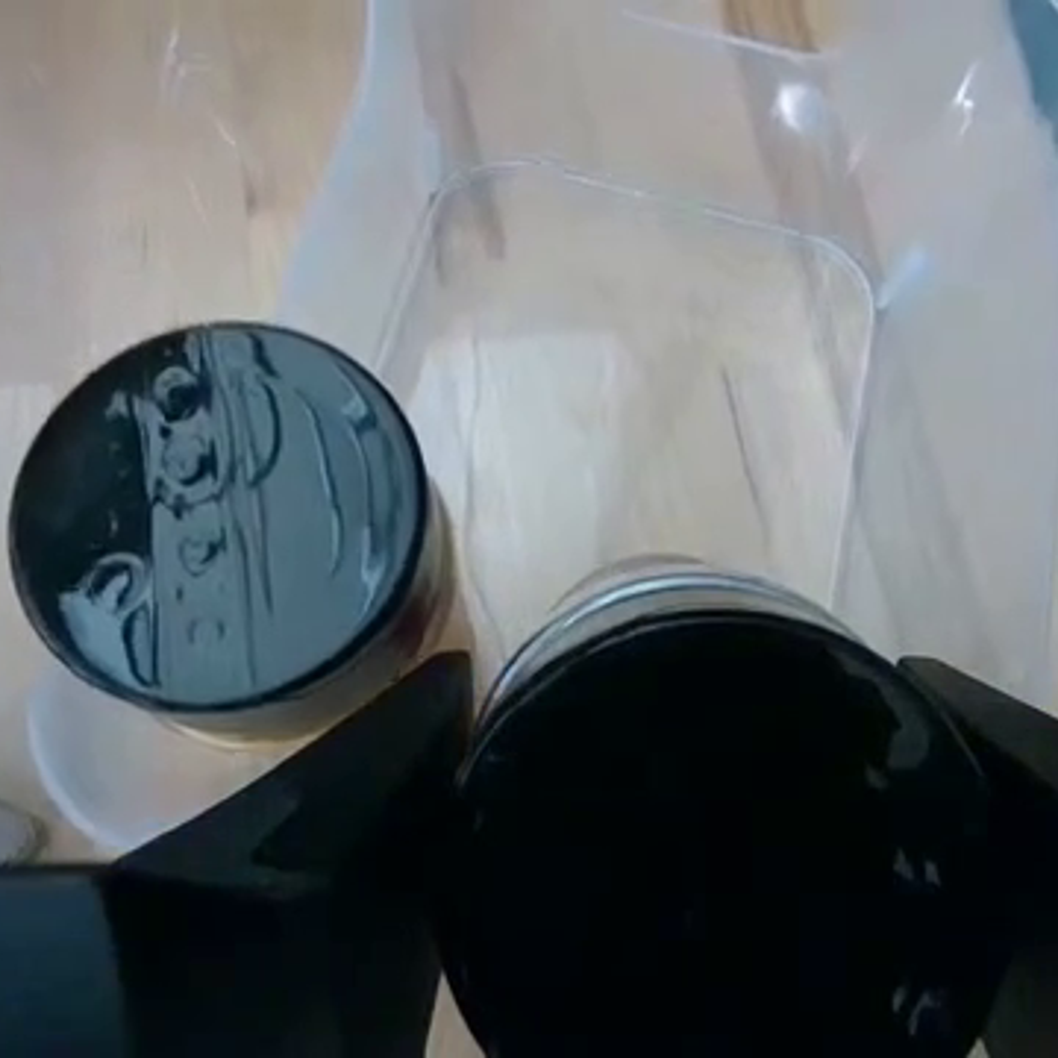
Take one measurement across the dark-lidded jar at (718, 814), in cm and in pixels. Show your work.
Actual size: about 4.6 cm
Endpoints: (454, 814), (994, 814)
Size in the image = 994 - 454 = 540 px
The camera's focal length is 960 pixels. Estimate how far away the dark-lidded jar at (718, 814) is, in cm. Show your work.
Distance = focal length * actual size / size in the image = 960 * 4.6 / 540 = 8.2 cm
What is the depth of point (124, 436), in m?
0.103
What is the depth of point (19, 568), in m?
0.097
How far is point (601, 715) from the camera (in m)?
0.079
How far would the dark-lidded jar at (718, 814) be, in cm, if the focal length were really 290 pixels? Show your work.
Distance = focal length * actual size / size in the image = 290 * 4.6 / 540 = 2.5 cm
